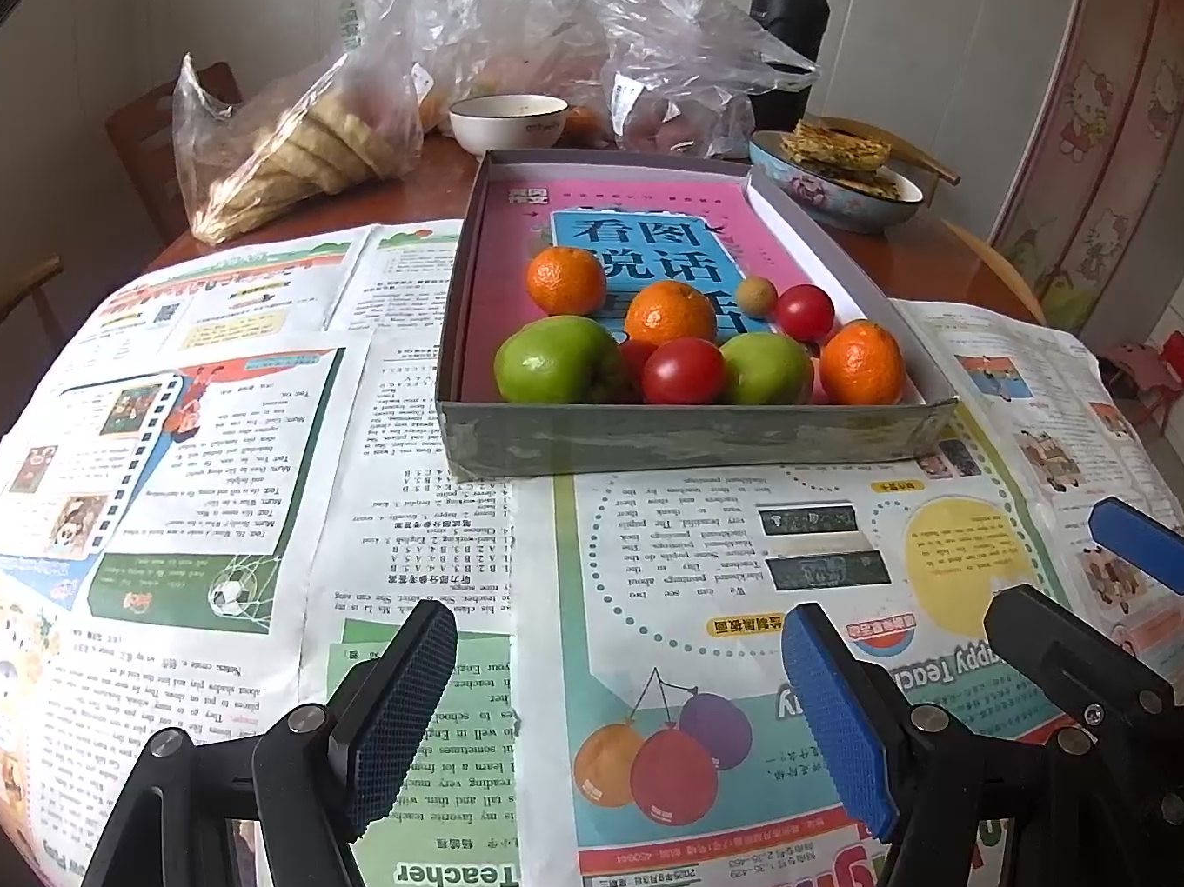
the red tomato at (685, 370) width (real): 2.9 cm.
